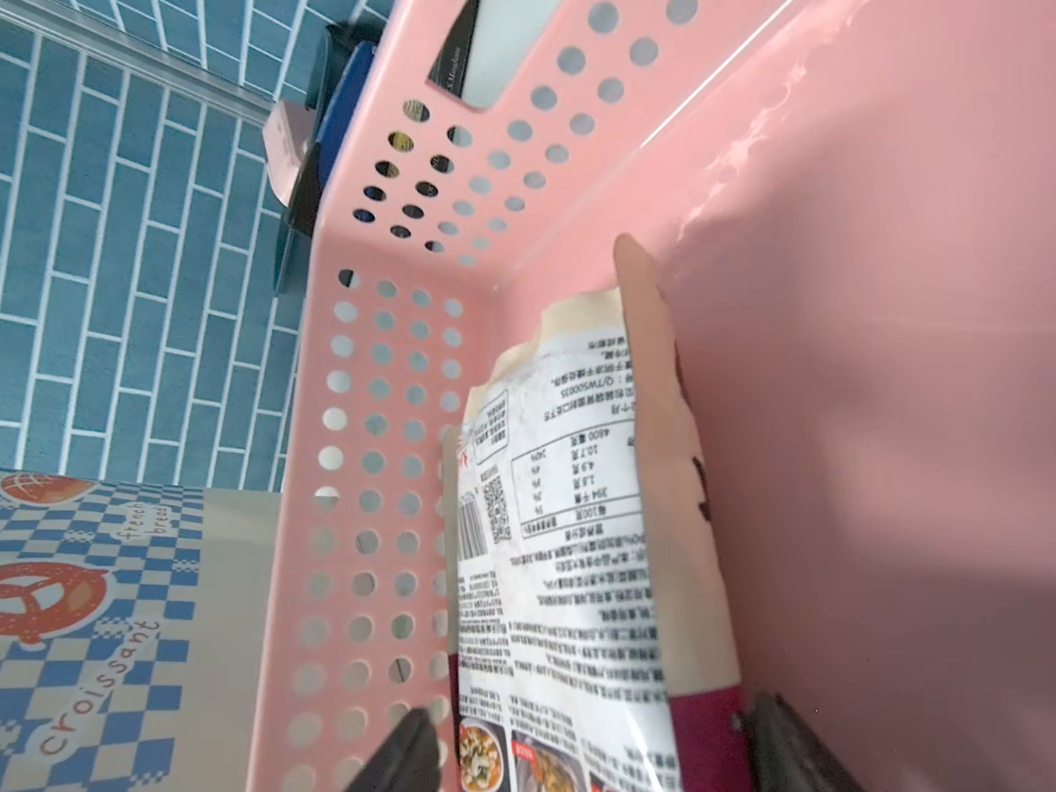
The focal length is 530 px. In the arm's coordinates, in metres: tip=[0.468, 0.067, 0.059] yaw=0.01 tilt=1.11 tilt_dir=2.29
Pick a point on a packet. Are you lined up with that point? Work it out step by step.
Packet: pixel (598, 676)
Spot straight below the gripper: (587, 724)
Gap right in the image ≈ 0.004 m
Gap up in the image ≈ 0.008 m
Image right, in the arm's axes = (cos(yaw), sin(yaw)) = (cos(0.01), sin(0.01)) = (1.000, 0.010)
Image up, in the arm's axes = (-sin(yaw), cos(yaw)) = (-0.010, 1.000)
Move = gap right * image right + gap up * image up = 0.004 * (1.000, 0.010) + 0.008 * (-0.010, 1.000) = (0.004, 0.008) m
Goal = tip + move = (0.468, 0.067) + (0.004, 0.008) = (0.472, 0.075) m
Distance to move = sqrt(0.004^2 + 0.008^2) = 0.009 m
Lined up (within 0.02 m)? 0.009 < 0.02, so yes
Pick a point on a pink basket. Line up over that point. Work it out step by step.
Pink basket: pixel (997, 305)
Spot straight below the gripper: (587, 724)
Gap right in the image ≈ 0.063 m
Gap up in the image ≈ 0.065 m
Image right, in the arm's axes = (cos(yaw), sin(yaw)) = (cos(0.01), sin(0.01)) = (1.000, 0.010)
Image up, in the arm's axes = (-sin(yaw), cos(yaw)) = (-0.010, 1.000)
Move = gap right * image right + gap up * image up = 0.063 * (1.000, 0.010) + 0.065 * (-0.010, 1.000) = (0.062, 0.066) m
Goal = tip + move = (0.468, 0.067) + (0.062, 0.066) = (0.530, 0.133) m
Distance to move = sqrt(0.062^2 + 0.066^2) = 0.091 m
Lined up already (within 0.02 m)? 0.091 >= 0.02, so no
